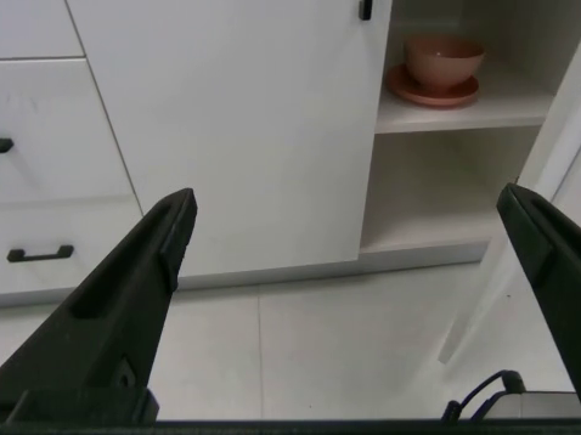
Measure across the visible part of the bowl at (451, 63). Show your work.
Physical size ≈ 12.5 cm
Endpoints: (406, 63), (480, 63)
Apparent size = 480 - 406 = 74 px
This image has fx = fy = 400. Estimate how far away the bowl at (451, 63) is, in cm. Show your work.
Depth = focal length × physical size / apparent size = 400 × 12.5 / 74 = 67.6 cm
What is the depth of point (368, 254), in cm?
87.6
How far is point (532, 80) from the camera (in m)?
0.780
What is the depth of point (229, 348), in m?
0.777
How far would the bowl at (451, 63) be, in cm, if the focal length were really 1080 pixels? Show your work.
Depth = focal length × physical size / apparent size = 1080 × 12.5 / 74 = 182.4 cm
